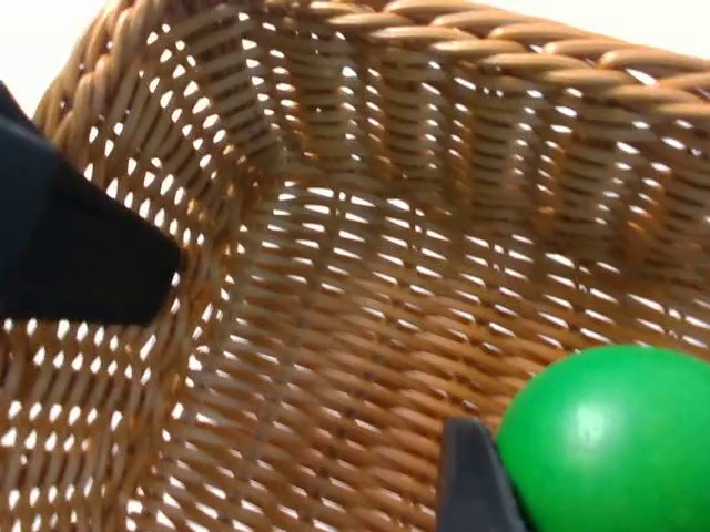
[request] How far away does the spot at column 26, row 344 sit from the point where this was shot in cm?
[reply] Roughly 16.4 centimetres from the viewpoint.
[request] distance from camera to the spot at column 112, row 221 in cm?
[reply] Maybe 15.2 centimetres.
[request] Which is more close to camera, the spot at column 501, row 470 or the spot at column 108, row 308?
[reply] Should be the spot at column 501, row 470.
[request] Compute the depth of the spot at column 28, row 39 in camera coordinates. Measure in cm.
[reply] About 36.3 centimetres.
